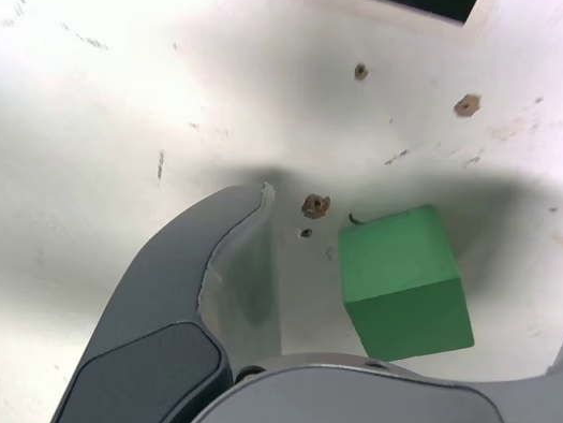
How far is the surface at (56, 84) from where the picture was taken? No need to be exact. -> Approximately 15 cm
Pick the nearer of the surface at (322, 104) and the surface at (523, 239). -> The surface at (322, 104)
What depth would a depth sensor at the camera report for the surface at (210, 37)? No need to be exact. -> Approximately 13 cm
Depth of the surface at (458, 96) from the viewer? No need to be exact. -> Approximately 14 cm
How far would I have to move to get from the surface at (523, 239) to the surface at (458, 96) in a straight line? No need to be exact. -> Approximately 7 cm
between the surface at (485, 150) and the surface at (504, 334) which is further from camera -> The surface at (504, 334)
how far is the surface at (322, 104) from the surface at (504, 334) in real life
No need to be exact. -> Approximately 15 cm
